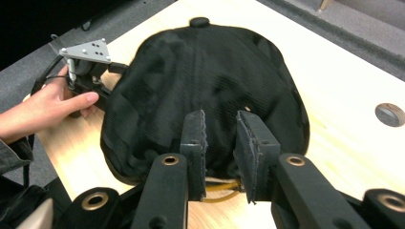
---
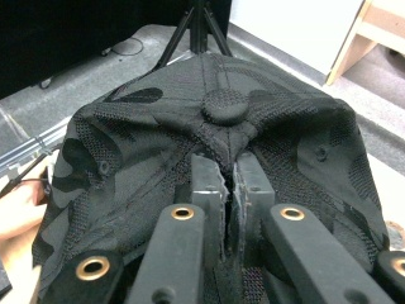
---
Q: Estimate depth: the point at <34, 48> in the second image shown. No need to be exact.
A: 132 cm
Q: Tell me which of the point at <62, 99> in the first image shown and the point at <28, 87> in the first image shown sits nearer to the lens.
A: the point at <62, 99> in the first image shown
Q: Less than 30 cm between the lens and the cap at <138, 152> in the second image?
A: yes
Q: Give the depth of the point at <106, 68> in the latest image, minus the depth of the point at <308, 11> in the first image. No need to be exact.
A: 30 cm
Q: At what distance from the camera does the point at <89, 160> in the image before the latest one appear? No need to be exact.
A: 38 cm
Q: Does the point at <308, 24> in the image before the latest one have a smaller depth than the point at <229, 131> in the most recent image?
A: no
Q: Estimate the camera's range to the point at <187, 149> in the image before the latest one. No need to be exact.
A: 8 cm
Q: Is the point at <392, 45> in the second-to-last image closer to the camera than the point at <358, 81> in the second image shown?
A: yes
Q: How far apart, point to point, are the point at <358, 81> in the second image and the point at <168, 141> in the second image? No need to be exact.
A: 178 cm
